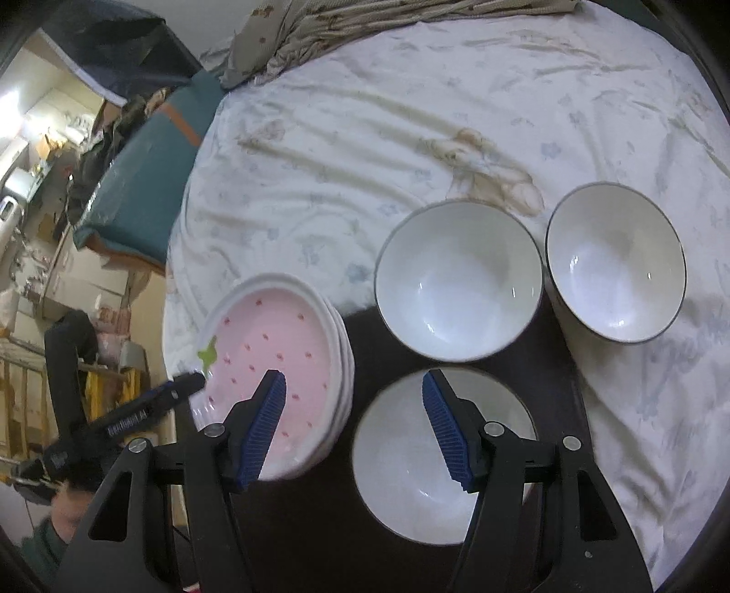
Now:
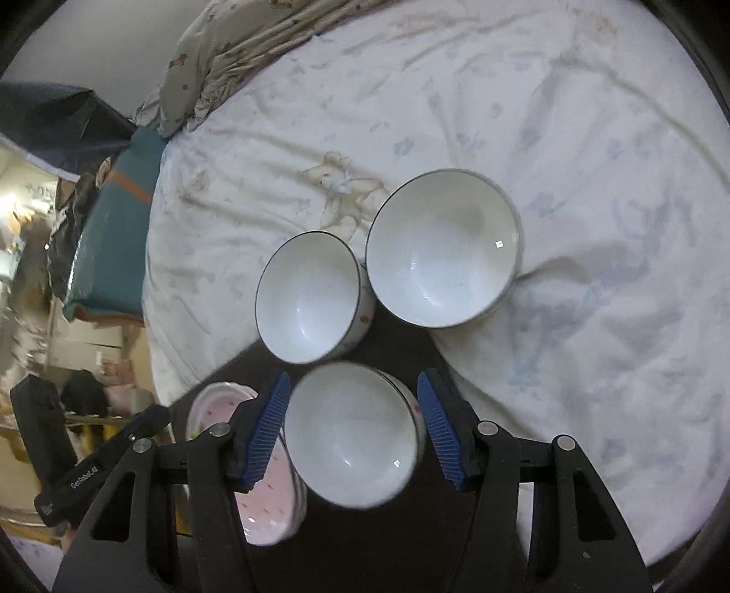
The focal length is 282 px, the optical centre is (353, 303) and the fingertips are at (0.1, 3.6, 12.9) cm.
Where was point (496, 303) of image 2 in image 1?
[661, 332]
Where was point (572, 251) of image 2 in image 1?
[693, 296]
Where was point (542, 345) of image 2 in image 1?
[665, 378]
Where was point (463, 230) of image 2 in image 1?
[615, 251]
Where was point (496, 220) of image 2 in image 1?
[650, 251]
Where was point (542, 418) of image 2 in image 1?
[657, 448]
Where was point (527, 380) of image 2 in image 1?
[649, 410]
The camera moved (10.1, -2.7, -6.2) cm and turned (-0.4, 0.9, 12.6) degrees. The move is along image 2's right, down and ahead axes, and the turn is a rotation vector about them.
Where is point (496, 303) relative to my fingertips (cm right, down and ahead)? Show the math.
Match in image 1: (661, 332)
Lens distortion: too large to triangulate
Depth ≈ 14.7 cm
Right of the camera ≈ 8.2 cm
Down from the camera ≈ 0.0 cm
Offset = (right, down, depth) - fingertips = (8.2, 0.0, 14.7) - (0.1, 3.6, 12.9) = (8.1, -3.6, 1.8) cm
Between the fingers? no
